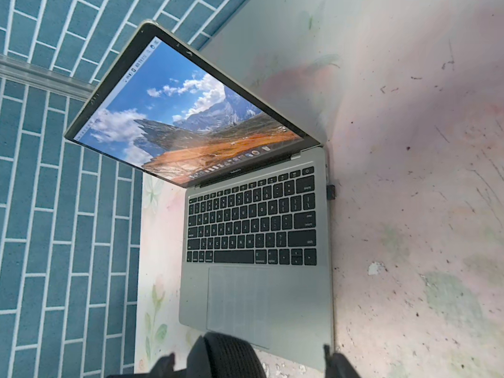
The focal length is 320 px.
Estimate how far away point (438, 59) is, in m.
0.275
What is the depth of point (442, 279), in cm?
24.9
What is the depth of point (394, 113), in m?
0.299
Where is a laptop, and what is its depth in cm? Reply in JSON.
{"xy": [168, 115], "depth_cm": 34.1}
